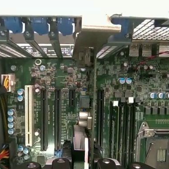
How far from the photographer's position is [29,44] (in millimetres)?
161

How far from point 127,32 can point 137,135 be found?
171 mm

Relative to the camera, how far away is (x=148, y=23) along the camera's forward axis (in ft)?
0.521

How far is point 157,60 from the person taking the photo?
26.1 cm

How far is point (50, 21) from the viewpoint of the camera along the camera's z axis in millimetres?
137

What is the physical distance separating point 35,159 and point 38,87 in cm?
10.7

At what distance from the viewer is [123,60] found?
25.7cm

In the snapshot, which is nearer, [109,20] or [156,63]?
[109,20]

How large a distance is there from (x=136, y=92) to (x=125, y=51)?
63mm

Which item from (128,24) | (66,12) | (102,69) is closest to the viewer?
(66,12)

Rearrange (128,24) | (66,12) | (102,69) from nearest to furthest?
1. (66,12)
2. (128,24)
3. (102,69)

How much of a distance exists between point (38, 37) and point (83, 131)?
8.9cm

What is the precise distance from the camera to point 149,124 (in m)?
0.262

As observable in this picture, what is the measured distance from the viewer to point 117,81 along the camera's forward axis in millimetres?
258

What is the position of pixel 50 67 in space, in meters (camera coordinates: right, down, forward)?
(-0.049, -0.025, 0.249)

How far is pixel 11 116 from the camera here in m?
0.237

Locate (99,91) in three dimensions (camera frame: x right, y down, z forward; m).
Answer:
(0.021, 0.011, 0.250)

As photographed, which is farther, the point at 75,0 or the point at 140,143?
the point at 140,143

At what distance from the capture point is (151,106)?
0.262m

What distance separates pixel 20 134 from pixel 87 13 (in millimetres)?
206

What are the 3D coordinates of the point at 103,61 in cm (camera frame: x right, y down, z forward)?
(2.7, -3.3, 25.6)

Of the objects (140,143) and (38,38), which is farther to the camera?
(140,143)

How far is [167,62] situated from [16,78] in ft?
0.699
